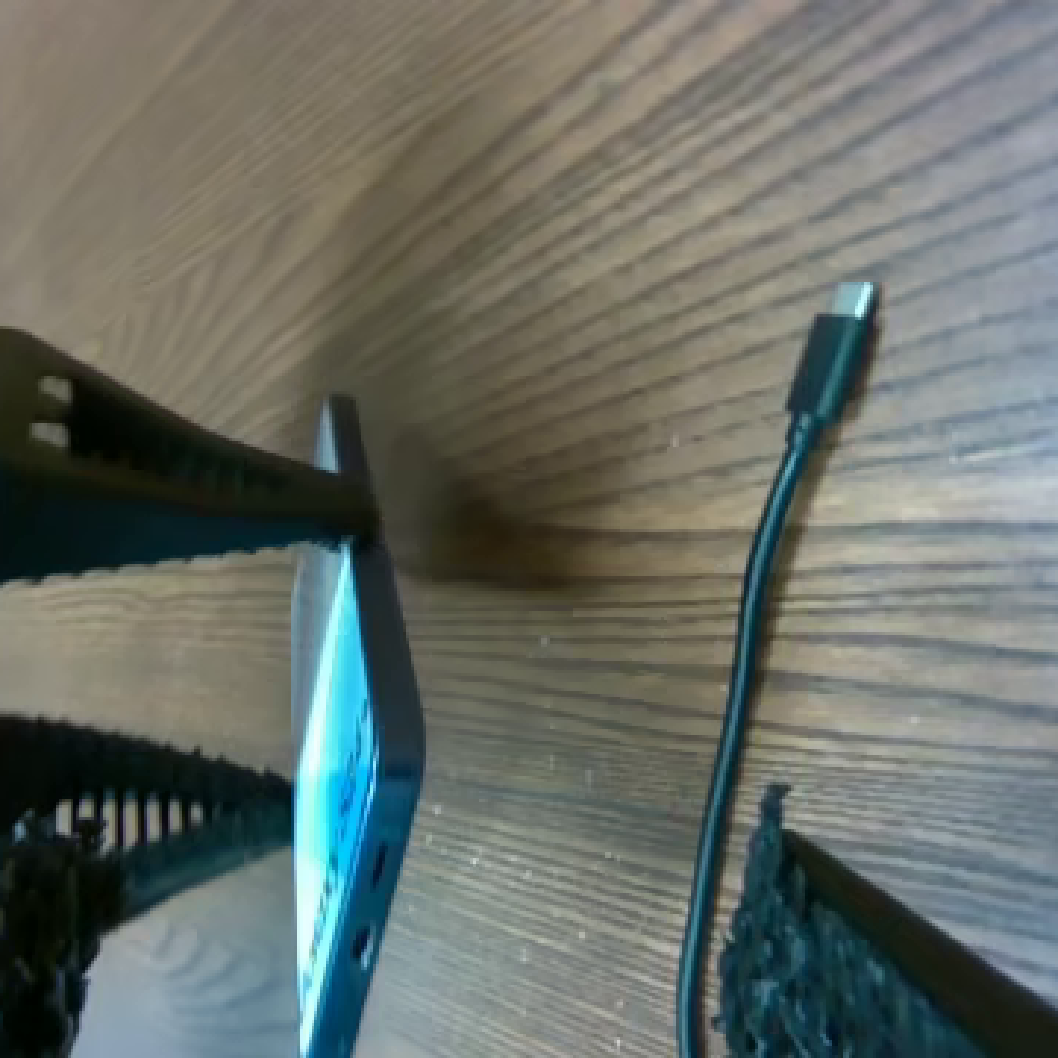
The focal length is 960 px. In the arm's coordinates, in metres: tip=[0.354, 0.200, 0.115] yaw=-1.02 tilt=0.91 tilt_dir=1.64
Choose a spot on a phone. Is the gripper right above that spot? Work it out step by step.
Phone: at (345, 877)
Where the gripper would land: (934, 687)
Offset right in the picture: about -0.041 m
Offset up in the picture: about -0.019 m
Picture right, in the arm's axes = (cos(yaw), sin(yaw)) = (cos(-1.02), sin(-1.02)) = (0.523, -0.852)
Picture up, in the arm's axes = (-sin(yaw), cos(yaw)) = (0.852, 0.523)
Move = offset right * picture right + offset up * picture up = -0.041 * (0.523, -0.852) + (-0.019) * (0.852, 0.523) = (-0.038, 0.025) m
Target = tip + move = (0.354, 0.200) + (-0.038, 0.025) = (0.316, 0.225) m
Distance to move = sqrt((-0.038)^2 + 0.025^2) = 0.045 m
Lined up (within 0.02 m)? 0.045 >= 0.02, so no
